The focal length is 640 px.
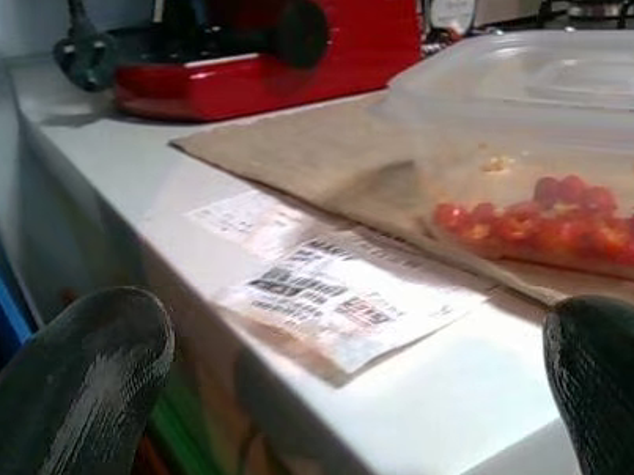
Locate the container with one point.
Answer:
(611, 153)

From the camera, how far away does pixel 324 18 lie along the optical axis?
1.569ft

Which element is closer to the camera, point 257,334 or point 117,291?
point 117,291

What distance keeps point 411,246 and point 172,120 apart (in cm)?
30.2

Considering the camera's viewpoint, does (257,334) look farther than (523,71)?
No

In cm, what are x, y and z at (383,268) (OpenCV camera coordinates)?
(2.3, 1.1, 22.6)

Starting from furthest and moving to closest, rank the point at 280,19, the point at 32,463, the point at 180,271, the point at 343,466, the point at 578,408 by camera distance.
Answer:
the point at 280,19, the point at 180,271, the point at 343,466, the point at 578,408, the point at 32,463

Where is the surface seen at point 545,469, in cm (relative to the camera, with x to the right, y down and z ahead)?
(5.7, 5.8, 15.8)

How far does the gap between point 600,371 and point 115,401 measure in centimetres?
6.2

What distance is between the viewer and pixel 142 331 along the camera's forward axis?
0.289ft

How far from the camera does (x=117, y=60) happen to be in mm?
493

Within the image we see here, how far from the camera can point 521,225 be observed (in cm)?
21.0

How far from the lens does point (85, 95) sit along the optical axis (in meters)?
0.586

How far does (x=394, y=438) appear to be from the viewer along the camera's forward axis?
151 millimetres

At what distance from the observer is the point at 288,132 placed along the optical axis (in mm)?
413

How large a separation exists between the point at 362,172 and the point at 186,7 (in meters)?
0.339

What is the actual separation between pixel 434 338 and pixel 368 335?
1.9 centimetres

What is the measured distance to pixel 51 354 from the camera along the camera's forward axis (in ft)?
0.239
